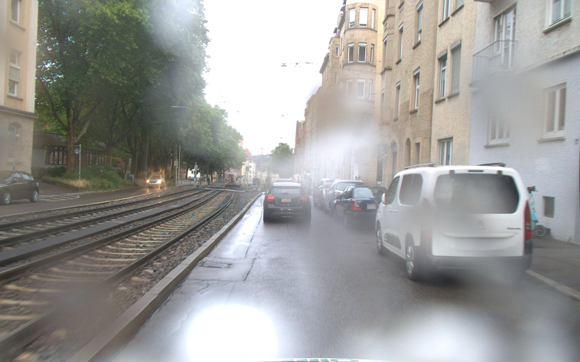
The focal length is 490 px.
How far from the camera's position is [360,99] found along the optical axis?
155ft

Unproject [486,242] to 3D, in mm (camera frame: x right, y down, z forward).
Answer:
(2831, 904, 7193)

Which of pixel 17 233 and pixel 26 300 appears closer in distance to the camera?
pixel 26 300

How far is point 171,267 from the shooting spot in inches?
310

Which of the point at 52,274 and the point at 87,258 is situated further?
the point at 87,258

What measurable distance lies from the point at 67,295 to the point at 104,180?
1662 inches

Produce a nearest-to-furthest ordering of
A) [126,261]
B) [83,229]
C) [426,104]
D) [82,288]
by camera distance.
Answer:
1. [82,288]
2. [126,261]
3. [83,229]
4. [426,104]

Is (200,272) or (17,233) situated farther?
(17,233)

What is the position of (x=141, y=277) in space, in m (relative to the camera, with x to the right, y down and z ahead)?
(-2.29, 1.42, 7.30)

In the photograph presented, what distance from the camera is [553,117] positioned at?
1294cm

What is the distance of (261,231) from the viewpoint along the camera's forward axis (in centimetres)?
1481

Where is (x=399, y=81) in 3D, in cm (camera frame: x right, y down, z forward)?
(619, -539, 2870)

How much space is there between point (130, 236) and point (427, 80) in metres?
15.9

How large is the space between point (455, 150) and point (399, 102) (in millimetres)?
10825

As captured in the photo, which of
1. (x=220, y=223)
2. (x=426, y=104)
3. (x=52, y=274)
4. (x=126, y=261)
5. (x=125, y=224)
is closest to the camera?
(x=52, y=274)

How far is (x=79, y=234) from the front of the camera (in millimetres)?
11152

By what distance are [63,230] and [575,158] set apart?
12599 millimetres

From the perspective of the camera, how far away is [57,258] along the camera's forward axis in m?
8.41

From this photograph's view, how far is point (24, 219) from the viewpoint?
14870mm

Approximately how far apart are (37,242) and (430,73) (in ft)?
58.7

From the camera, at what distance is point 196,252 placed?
361 inches

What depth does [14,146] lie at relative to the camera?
2558 cm

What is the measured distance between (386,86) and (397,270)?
78.4 feet
